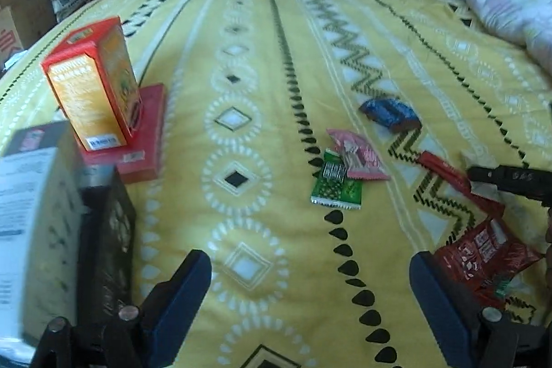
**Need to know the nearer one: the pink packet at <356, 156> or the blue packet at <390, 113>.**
The pink packet

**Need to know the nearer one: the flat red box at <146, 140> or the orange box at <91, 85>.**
The orange box

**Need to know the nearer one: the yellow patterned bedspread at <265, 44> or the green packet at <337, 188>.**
The green packet

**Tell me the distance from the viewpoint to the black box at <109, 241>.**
17.8 cm

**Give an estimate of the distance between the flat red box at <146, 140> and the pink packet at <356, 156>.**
24.8 cm

